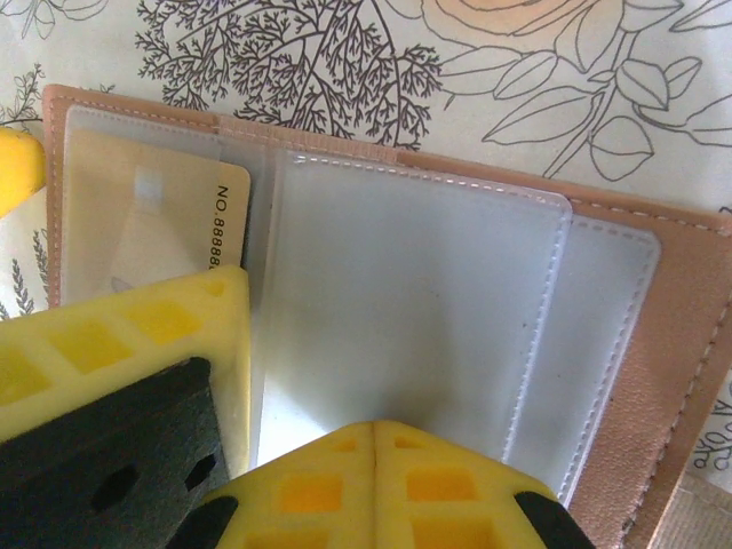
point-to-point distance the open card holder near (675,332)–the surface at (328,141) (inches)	2.8
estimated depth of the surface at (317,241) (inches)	3.7
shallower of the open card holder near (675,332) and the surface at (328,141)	open card holder near (675,332)
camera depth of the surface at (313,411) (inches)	4.0
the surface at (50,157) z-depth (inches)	5.0
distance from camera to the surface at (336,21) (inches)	3.5
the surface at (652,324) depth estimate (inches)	2.8
